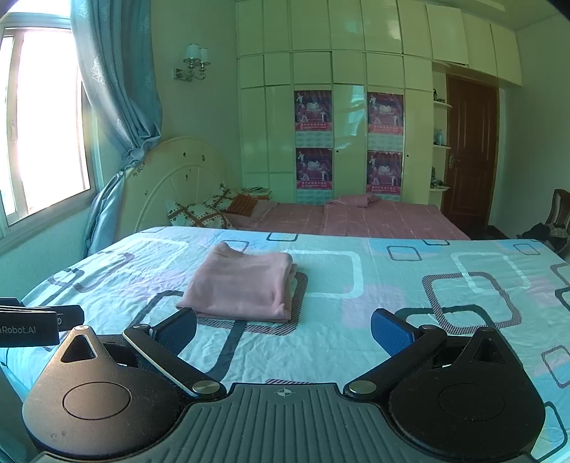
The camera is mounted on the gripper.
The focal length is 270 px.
Query: Which is nearer in depth, pixel column 290, row 352 or pixel column 377, row 125?
Result: pixel column 290, row 352
Query: I want the one farther from the camera, pixel column 161, row 363 or pixel column 247, row 228.
Result: pixel column 247, row 228
Query: distance pixel column 377, row 125 and pixel column 290, row 352
(Unit: metres) Number only.
Result: 2.59
Query: What distance separates pixel column 211, row 200 from the camera? (Unit: metres) Number only.
Result: 2.01
Query: If I'm looking through this camera, how far away is pixel column 154, row 188? (Unit: metres) Number only.
Result: 1.36
Query: Quick one: depth of pixel column 494, row 191? (Unit: metres) Number only.
Result: 2.74
Query: Taking depth into account, what's the distance between pixel column 211, row 200 and pixel column 161, row 363? (Unit: metres) Number only.
Result: 2.05
